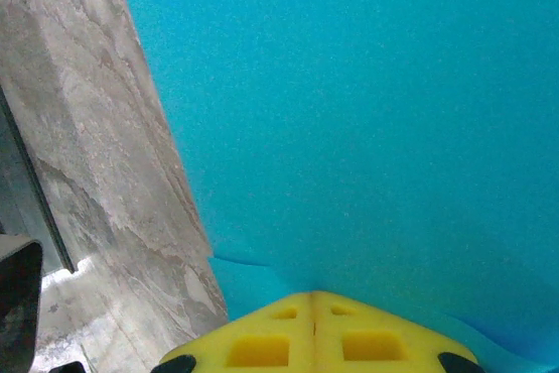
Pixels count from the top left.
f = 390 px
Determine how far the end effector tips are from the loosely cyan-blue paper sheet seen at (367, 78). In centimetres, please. 5.8 centimetres
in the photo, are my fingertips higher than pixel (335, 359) yes
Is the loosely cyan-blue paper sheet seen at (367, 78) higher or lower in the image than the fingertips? higher
